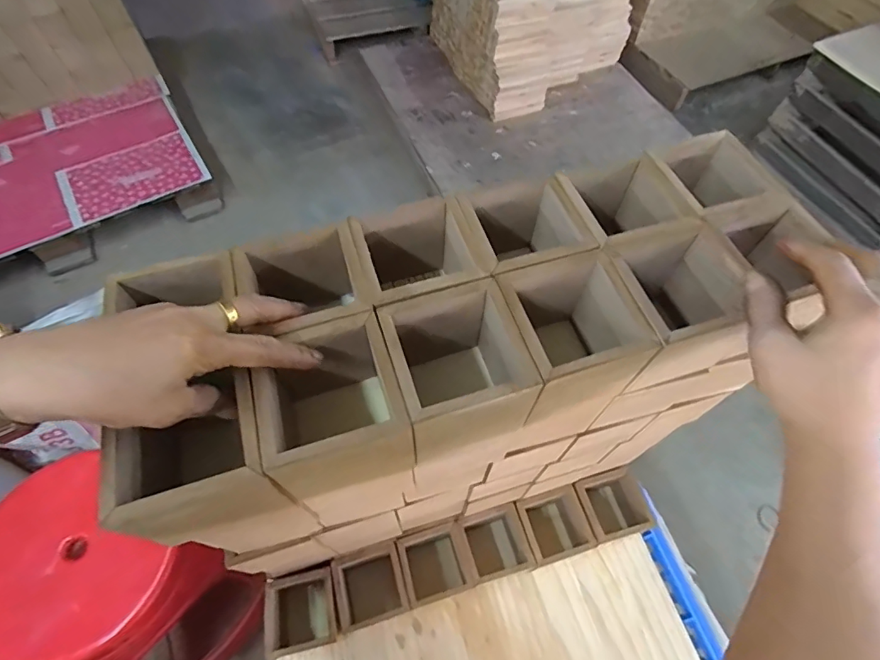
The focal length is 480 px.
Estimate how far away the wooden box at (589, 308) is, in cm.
37.5
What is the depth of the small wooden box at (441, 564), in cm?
69.3
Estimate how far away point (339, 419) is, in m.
0.301
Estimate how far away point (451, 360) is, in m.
0.314
